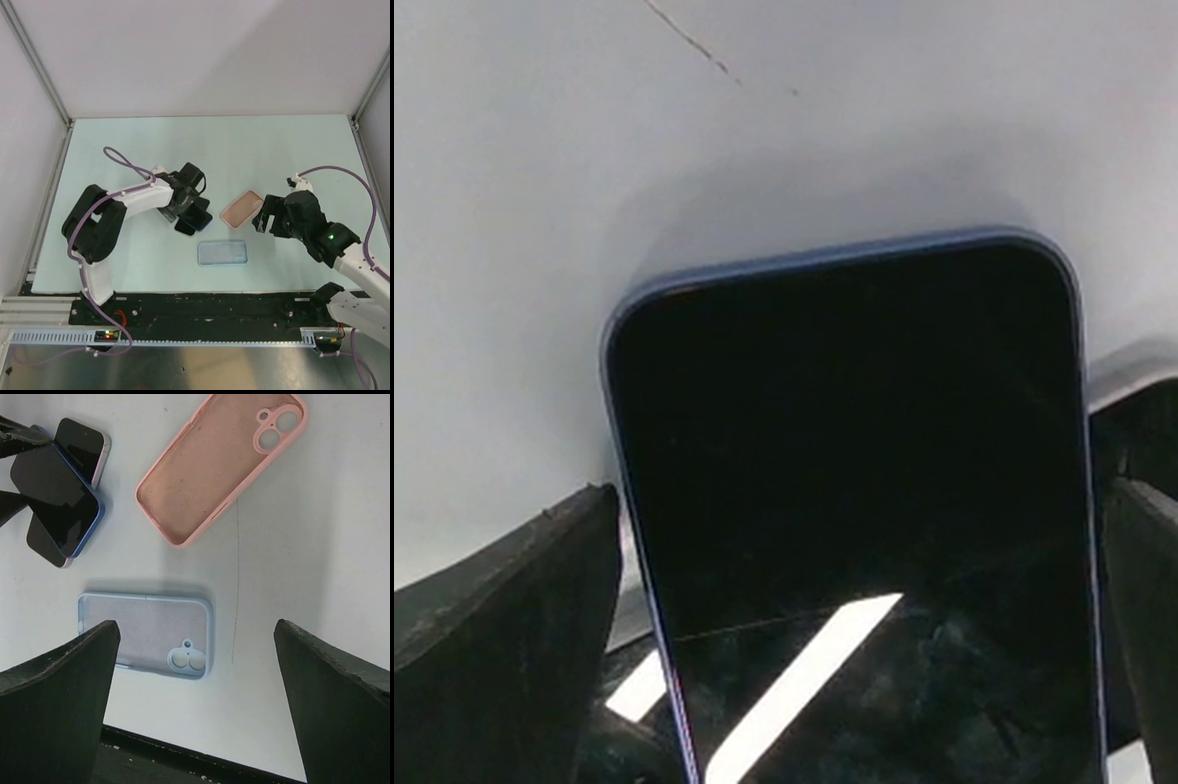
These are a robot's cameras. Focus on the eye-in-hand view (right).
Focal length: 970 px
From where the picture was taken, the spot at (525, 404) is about 146 mm away.
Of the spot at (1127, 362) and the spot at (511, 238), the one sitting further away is the spot at (1127, 362).
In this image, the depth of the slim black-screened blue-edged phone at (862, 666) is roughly 157 mm.
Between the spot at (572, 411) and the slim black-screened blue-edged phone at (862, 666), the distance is 61 mm.
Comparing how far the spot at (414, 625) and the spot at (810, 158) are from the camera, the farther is the spot at (810, 158).
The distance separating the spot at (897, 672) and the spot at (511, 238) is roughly 90 mm.
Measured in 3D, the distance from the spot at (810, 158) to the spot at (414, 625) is 81 mm.
